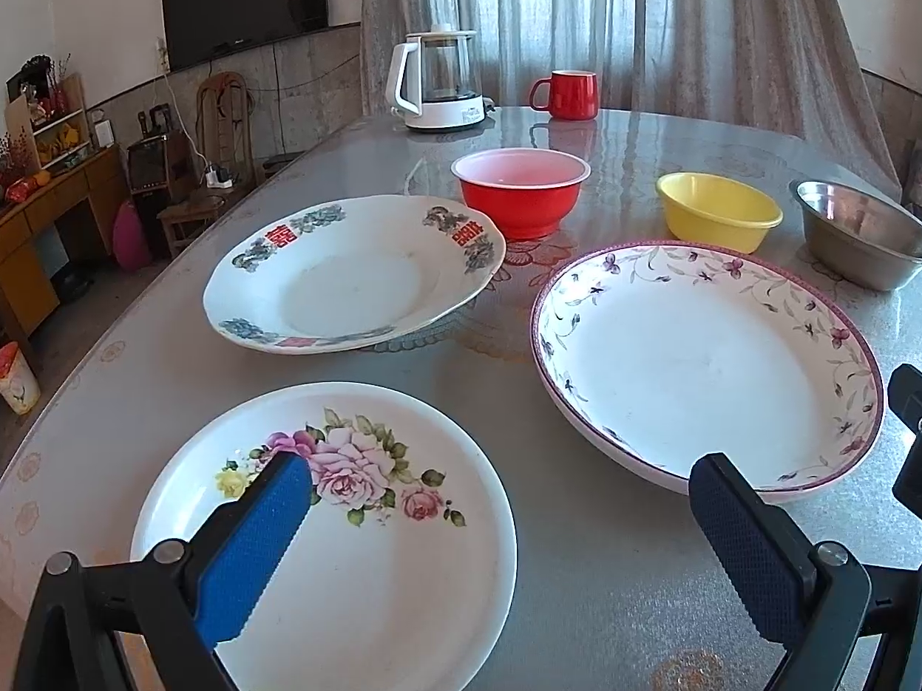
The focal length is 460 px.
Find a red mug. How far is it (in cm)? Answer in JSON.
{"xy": [569, 92], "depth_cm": 70.7}
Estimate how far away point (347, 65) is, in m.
1.755
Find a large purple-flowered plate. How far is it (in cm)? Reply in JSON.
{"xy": [702, 365], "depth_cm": 23.3}
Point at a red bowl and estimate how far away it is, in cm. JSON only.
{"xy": [521, 189], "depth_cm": 31.5}
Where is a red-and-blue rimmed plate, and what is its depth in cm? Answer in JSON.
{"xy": [347, 277], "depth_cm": 30.9}
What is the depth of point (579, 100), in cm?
71.3
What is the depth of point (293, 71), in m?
1.771
